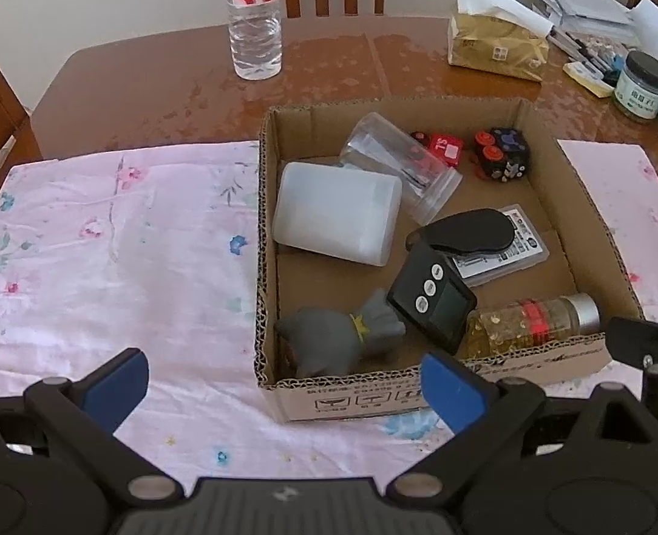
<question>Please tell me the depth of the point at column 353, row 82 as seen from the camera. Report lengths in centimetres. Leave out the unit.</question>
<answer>51.4</answer>
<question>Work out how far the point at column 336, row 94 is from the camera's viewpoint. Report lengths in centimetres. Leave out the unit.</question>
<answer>49.9</answer>
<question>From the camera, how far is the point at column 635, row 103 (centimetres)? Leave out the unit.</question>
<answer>47.1</answer>
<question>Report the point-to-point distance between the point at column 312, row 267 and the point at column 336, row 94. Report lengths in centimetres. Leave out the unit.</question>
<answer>25.3</answer>
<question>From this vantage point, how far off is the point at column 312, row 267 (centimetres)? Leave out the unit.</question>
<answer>34.5</answer>
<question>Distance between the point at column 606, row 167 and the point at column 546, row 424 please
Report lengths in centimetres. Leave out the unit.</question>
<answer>46.0</answer>
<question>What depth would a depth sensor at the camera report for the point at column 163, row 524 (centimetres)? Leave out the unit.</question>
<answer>5.0</answer>
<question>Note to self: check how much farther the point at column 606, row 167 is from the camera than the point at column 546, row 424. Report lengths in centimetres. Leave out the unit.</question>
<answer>34.5</answer>
